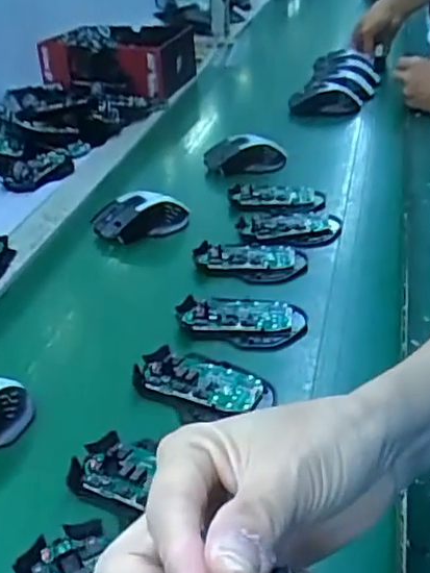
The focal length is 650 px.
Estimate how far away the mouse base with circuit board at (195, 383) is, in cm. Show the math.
Edge pixels: (134, 364), (274, 404)
Real span ≈ 11.8 cm
Span in the image = sqrt((274 - 134)^2 + (404 - 364)^2) = 146 px
Distance from the camera = focal length * real span / span in the image = 650 * 11.8 / 146 = 52.5 cm
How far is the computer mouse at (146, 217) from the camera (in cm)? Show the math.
Edge pixels: (91, 225), (186, 206)
Real span ≈ 11.3 cm
Span in the image = sqrt((186 - 91)^2 + (225 - 206)^2) = 97 px
Distance from the camera = focal length * real span / span in the image = 650 * 11.3 / 97 = 75.7 cm
